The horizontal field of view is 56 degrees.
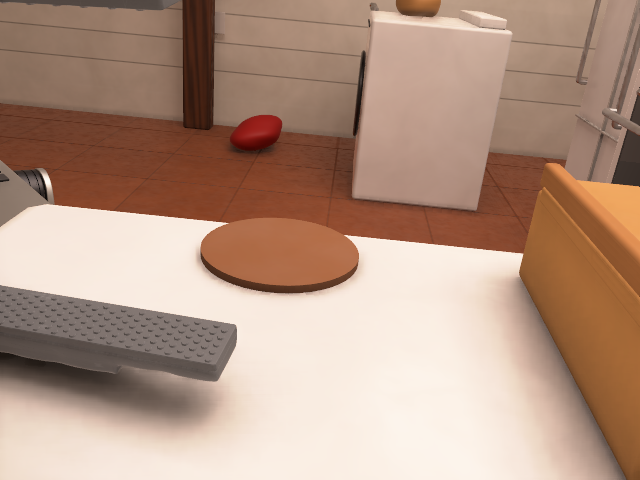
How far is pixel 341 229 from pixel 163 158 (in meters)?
1.258

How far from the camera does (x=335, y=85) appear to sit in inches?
156.39

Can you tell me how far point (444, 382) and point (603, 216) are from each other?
0.105m

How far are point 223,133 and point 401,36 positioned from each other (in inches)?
63.98

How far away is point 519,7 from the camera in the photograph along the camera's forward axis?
3.713m

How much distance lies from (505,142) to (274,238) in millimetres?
3929

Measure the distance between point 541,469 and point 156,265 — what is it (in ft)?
0.764

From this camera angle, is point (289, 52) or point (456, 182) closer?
point (456, 182)

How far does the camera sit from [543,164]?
3911 mm

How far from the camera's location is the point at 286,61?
3.931m

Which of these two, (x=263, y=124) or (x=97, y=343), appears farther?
(x=263, y=124)

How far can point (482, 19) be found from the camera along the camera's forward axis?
264.0 centimetres

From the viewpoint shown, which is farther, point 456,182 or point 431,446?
point 456,182

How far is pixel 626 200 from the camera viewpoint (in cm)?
33.1

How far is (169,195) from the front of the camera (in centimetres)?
283.0

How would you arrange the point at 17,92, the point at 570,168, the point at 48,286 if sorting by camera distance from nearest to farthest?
the point at 48,286
the point at 570,168
the point at 17,92

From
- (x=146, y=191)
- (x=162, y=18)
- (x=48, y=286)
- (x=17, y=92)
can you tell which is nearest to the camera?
(x=48, y=286)

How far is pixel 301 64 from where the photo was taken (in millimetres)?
3932

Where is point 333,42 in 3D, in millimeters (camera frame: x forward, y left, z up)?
(3865, -86, 1263)

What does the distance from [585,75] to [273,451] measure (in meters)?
4.158

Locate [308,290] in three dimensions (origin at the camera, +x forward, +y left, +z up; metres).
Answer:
(0.344, 0.007, -0.029)

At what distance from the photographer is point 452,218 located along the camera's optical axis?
2871 millimetres

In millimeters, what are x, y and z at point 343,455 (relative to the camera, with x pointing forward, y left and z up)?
(230, -9, -82)
